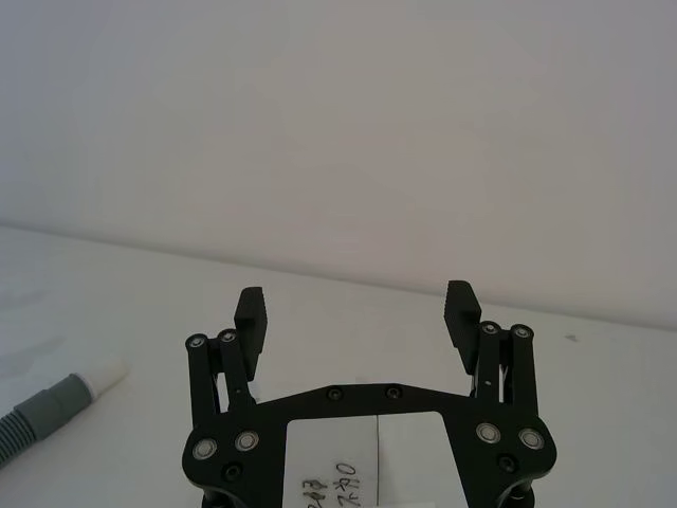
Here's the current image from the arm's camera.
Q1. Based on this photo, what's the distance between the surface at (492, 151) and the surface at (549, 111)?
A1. 5.2cm

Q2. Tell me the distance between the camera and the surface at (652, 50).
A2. 30.1cm

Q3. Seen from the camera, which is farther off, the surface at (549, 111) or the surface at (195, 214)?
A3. The surface at (195, 214)

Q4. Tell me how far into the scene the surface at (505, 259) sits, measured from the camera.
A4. 40.4cm

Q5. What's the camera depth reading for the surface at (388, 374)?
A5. 30.8cm

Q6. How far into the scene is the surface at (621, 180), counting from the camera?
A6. 35.0cm

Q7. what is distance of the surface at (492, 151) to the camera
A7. 35.7cm

